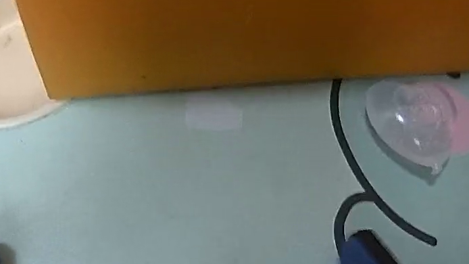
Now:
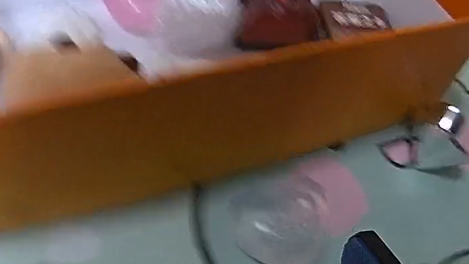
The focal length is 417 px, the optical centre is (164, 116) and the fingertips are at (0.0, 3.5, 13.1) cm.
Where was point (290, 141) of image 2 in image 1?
[417, 54]
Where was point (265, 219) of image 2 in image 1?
[401, 113]
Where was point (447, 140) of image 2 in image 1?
out of view
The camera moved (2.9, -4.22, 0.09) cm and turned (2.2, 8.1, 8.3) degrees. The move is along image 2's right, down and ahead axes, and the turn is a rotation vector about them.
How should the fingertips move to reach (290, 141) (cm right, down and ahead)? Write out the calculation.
Same point in image 1: (417, 54)
Lens distortion: too large to triangulate
Estimated depth ≈ 14.9 cm
Right of the camera ≈ 4.7 cm
Down from the camera ≈ 0.9 cm
Offset = (right, down, depth) − fingertips = (4.7, 0.9, 14.9) − (0.0, 3.5, 13.1) = (4.7, -2.6, 1.8) cm
Would closing now pinch that exact spot? no
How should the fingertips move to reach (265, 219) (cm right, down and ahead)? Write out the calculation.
Same point in image 1: (401, 113)
Lens distortion: large, but it mostly cancels out here
Corrected for the turn = (401, 113) rotated by (-2.2, -8.1, -8.3) degrees = (327, 101)
Shift in y = 101 − 219 = -118 px
Pixels from centre = 101 − 116 = -15 px
Depth = (focal length × move down − pixels from centre × move ahead) ÷ shift = (417 × (-4.22) − (-15) × 0.09) ÷ (-118) = (-1759.74 − (-1.35)) ÷ (-118) = -1758.39 ÷ (-118) = 14.9 cm
Right of the camera ≈ 3.8 cm
Down from the camera ≈ 3.9 cm
Offset = (right, down, depth) − fingertips = (3.8, 3.9, 14.9) − (0.0, 3.5, 13.1) = (3.8, 0.4, 1.8) cm
Would closing now pinch that exact spot? no
